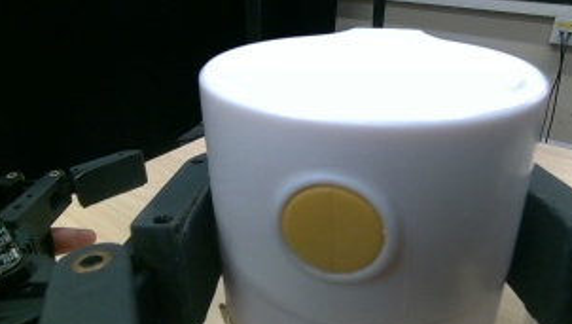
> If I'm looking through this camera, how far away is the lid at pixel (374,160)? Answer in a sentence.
From the lens, the lid at pixel (374,160) is about 4.4cm away.
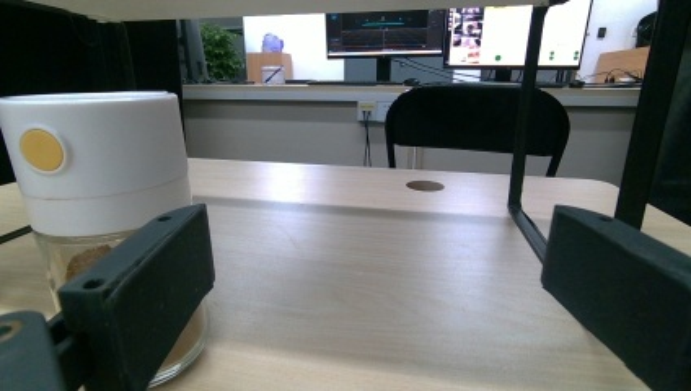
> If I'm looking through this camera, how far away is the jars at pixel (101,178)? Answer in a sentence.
From the lens, the jars at pixel (101,178) is about 12.4cm away.
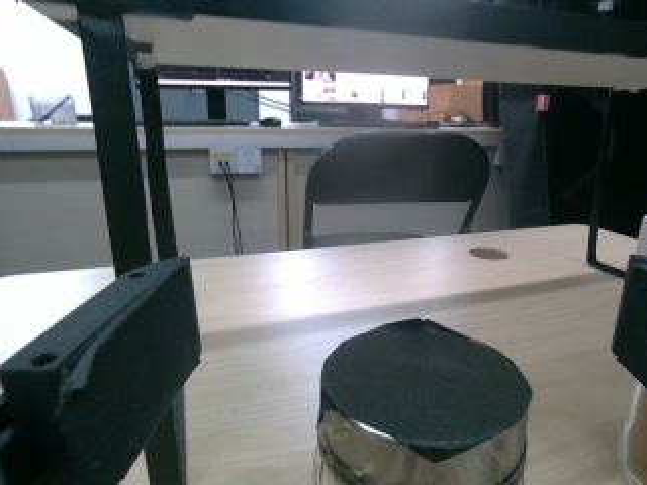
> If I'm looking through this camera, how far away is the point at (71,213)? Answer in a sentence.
From the lens, the point at (71,213) is about 140.2cm away.
